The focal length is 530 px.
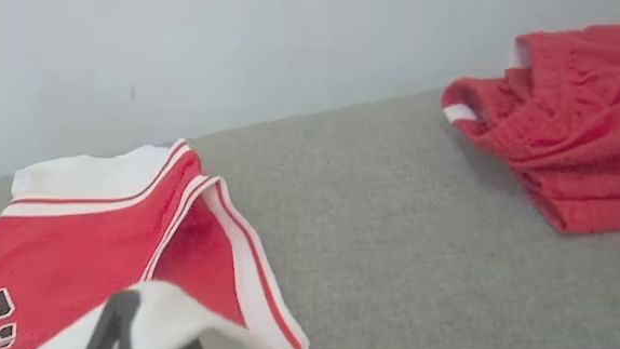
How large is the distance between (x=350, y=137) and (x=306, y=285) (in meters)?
0.156

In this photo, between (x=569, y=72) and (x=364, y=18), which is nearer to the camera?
(x=569, y=72)

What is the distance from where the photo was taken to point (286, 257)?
0.961 feet

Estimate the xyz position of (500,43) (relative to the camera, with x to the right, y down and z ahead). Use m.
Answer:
(0.174, -0.119, 0.605)

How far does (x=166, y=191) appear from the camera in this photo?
1.070 ft

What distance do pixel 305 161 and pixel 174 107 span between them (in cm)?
27.2

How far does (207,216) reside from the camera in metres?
0.309

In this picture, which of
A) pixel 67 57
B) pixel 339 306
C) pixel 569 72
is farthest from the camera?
pixel 67 57

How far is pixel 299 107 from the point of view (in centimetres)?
61.5

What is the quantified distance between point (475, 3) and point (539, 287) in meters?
0.386

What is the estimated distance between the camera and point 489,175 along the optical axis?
0.336m

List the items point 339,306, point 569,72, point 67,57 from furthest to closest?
point 67,57, point 569,72, point 339,306

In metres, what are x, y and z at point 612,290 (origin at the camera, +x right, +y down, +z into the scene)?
(0.127, 0.051, 0.257)

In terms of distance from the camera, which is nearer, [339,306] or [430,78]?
[339,306]

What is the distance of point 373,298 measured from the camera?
0.262 meters

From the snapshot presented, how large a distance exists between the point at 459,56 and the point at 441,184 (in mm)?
303

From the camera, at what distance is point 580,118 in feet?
0.991

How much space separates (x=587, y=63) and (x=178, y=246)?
9.55 inches

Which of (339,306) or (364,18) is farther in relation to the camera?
(364,18)

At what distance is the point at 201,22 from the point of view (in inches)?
22.21

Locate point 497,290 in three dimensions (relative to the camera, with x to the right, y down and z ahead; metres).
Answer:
(0.082, 0.053, 0.261)

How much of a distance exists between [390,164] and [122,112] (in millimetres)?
356

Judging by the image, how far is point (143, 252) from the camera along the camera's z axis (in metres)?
0.296
